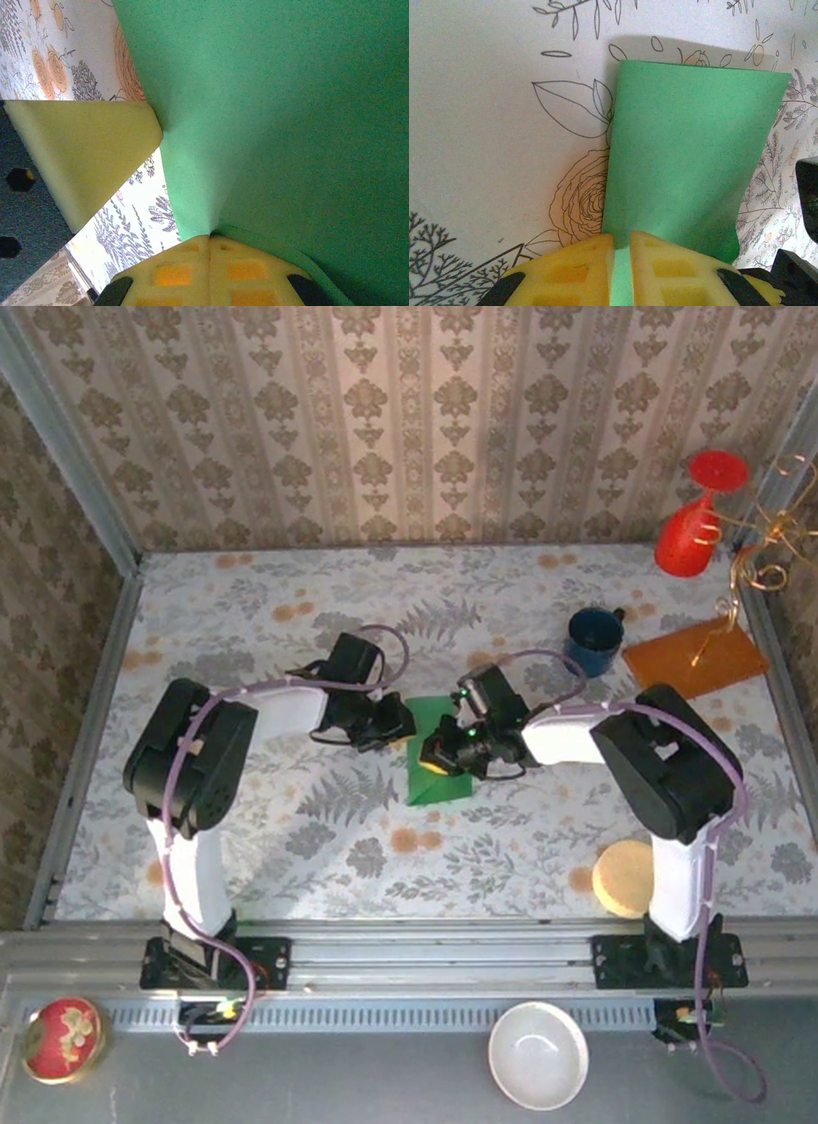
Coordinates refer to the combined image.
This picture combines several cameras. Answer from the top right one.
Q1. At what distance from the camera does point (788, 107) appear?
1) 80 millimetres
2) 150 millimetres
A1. 2

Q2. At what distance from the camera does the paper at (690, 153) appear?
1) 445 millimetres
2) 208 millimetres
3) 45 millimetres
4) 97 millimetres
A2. 4

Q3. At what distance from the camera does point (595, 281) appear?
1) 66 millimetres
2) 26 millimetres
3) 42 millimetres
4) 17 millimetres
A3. 1

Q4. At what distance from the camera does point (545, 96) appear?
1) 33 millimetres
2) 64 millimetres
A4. 2

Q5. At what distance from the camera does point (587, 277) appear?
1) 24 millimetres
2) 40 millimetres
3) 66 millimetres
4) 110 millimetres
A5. 3

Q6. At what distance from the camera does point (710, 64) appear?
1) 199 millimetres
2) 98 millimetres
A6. 2

